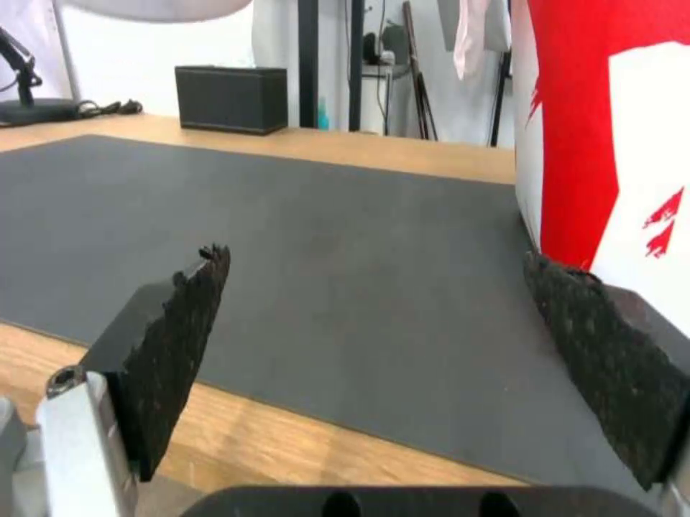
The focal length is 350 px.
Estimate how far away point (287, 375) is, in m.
0.227
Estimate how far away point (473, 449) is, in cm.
18.9
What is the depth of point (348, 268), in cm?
33.2
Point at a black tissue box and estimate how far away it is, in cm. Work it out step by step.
Location: (223, 99)
Edge pixels: (177, 98), (287, 102)
Span in pixels = sqrt((287 - 177)^2 + (102 - 98)^2) = 110 px
Physical span ≈ 23.1 cm
Depth = focal length * physical span / span in pixels = 350 * 23.1 / 110 = 73.5 cm
